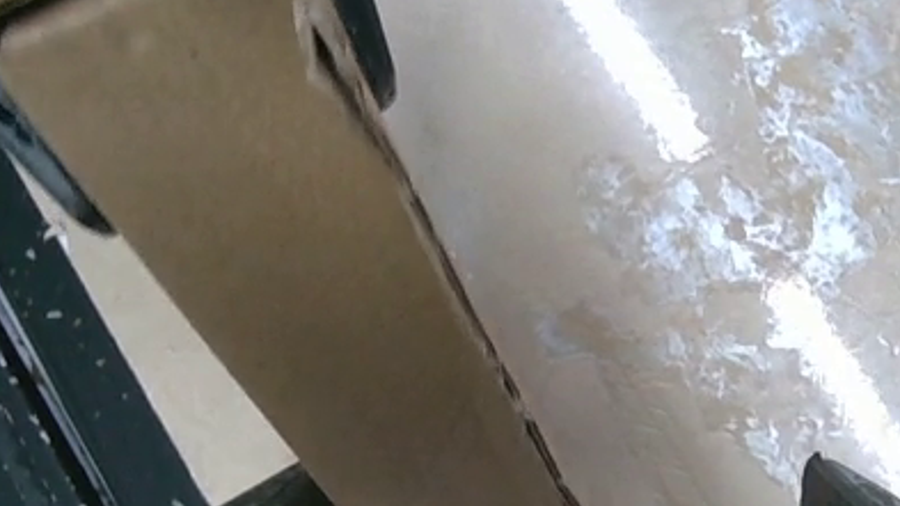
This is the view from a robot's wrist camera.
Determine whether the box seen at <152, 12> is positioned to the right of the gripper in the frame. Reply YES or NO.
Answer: NO
